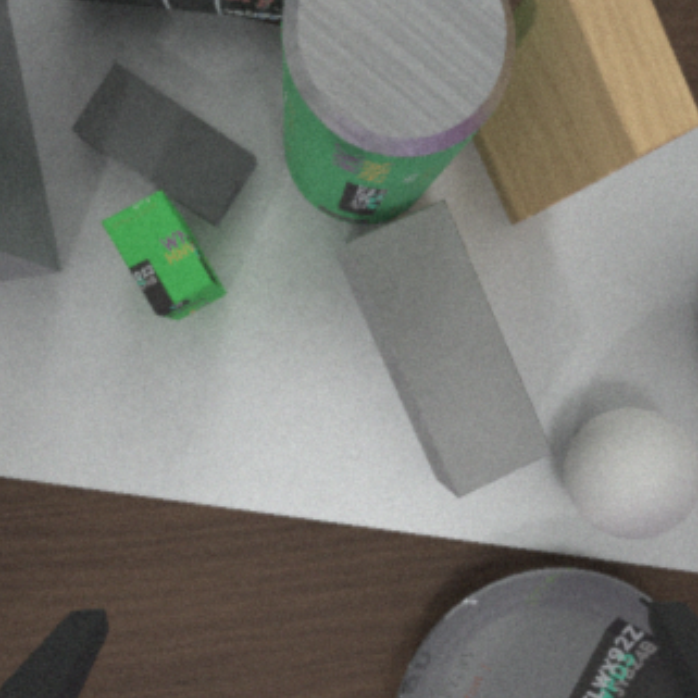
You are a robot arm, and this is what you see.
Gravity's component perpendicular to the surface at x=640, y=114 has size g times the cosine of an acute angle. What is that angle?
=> 0 deg
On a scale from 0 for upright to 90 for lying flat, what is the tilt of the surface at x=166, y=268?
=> 90 deg
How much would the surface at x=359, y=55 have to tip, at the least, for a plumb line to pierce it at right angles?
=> 0 deg
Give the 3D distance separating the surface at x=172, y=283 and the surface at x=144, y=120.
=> 8 centimeters
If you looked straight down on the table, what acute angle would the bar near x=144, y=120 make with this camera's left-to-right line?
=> 33 deg
